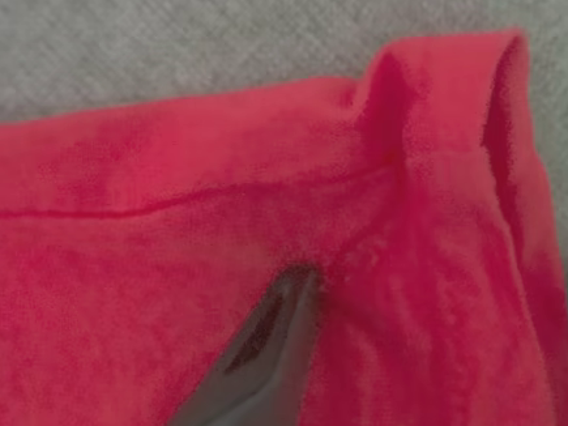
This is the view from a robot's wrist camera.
Question: Estimate the camera's range to the surface at 39,379. Give it in m.
Answer: Roughly 0.104 m from the viewpoint.

Question: At what distance from the camera does the surface at 81,201 appear (m)?
Answer: I'd estimate 0.103 m.

Question: How far does the camera sit from the surface at 381,12 (m)?
Answer: It's 0.099 m away.

